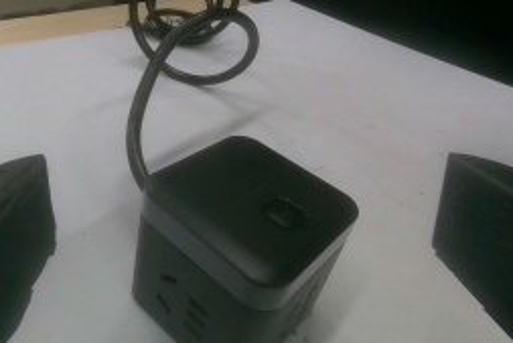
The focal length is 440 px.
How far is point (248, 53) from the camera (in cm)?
29.7
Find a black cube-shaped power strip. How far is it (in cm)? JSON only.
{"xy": [246, 222], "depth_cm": 13.9}
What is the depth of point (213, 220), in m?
0.137
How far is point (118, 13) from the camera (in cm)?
49.6
